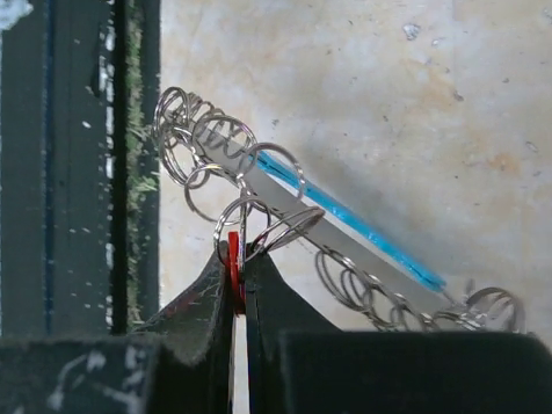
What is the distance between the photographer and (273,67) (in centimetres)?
27.3

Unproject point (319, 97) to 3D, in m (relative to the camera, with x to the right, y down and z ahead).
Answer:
(0.025, -0.063, 0.262)

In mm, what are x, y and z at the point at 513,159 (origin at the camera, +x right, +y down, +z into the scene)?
(116, -23, 225)

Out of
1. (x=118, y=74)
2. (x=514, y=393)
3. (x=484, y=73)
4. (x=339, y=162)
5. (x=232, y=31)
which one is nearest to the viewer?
(x=514, y=393)

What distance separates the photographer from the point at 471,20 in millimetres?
230

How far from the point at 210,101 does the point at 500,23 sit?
0.552 ft

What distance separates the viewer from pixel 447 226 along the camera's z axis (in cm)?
23.8

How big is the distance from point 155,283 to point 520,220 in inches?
9.20

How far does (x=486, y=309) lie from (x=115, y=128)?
264mm

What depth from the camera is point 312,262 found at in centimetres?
26.6

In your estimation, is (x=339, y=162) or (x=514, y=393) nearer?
(x=514, y=393)

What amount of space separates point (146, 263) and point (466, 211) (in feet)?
0.716

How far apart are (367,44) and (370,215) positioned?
0.310 feet

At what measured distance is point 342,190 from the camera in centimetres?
25.8

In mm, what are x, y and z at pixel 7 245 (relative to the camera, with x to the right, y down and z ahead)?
(-217, 31, 358)

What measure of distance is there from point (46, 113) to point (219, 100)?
15.0 centimetres

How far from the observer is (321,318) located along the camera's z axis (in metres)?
0.087

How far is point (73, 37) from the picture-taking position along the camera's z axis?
330 millimetres

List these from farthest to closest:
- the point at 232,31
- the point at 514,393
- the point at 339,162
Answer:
the point at 232,31, the point at 339,162, the point at 514,393

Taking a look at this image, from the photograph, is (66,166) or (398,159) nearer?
(398,159)

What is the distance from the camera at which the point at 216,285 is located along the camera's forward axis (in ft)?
0.340

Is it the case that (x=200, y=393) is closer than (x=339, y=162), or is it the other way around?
(x=200, y=393)

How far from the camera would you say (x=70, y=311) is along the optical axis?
33.6cm
